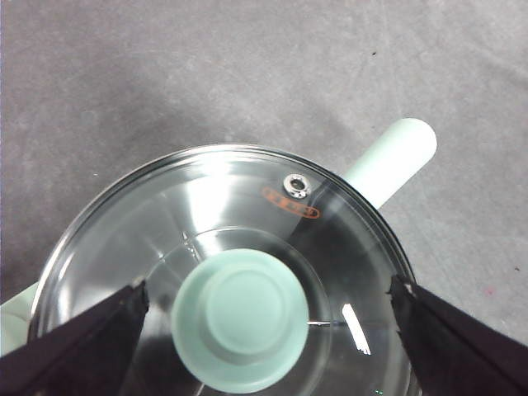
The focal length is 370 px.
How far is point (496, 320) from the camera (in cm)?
31.7
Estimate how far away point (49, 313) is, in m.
0.146
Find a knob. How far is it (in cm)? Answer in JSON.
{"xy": [240, 318], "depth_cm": 12.2}
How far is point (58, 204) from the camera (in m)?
0.303
